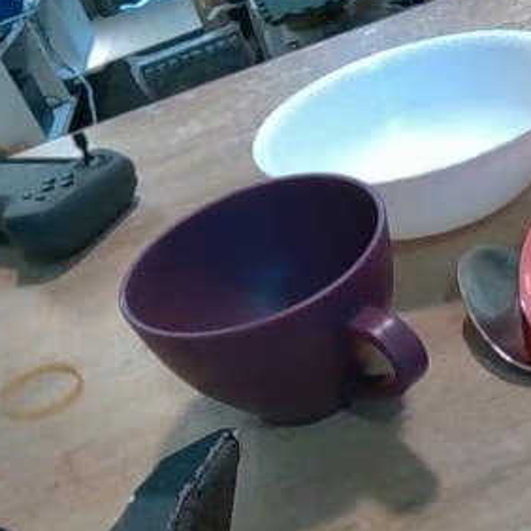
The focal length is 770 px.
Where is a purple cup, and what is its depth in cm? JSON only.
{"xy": [257, 296], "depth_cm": 31.4}
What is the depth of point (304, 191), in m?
0.298
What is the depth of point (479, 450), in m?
0.250
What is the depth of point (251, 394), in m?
0.251
